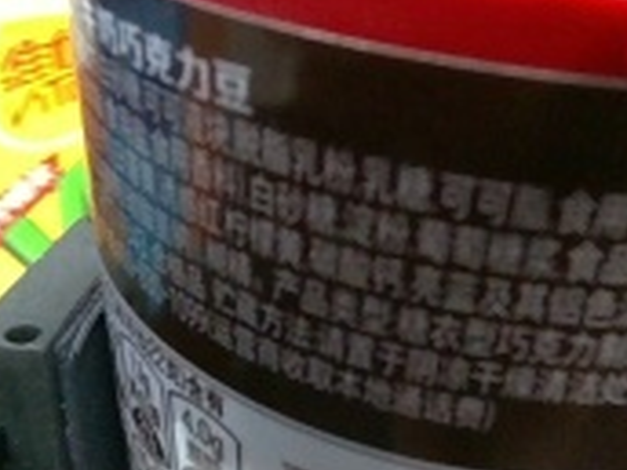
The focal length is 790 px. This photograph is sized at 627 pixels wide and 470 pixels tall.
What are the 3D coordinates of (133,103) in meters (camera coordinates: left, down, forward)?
(0.011, -0.008, 0.051)

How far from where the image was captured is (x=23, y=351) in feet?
0.241

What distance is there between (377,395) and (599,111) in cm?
2.3

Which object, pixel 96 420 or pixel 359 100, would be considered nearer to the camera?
pixel 359 100

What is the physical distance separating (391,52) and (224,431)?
0.109ft

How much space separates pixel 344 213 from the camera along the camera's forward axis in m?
0.045

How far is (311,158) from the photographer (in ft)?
0.146

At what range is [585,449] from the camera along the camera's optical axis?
50 millimetres

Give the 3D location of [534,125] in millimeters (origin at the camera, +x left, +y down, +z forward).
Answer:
(-11, -6, 39)

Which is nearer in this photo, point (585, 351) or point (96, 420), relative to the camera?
point (585, 351)

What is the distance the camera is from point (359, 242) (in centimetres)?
4.6

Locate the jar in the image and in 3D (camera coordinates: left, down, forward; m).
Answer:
(559, 227), at (-0.013, 0.000, 0.042)

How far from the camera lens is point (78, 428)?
7.8 cm

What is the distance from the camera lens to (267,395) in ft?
0.181

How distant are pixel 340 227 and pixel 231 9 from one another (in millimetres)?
13

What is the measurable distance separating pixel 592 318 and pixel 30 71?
0.466ft

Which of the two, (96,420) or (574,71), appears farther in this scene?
(96,420)

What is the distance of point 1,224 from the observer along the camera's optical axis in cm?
17.5
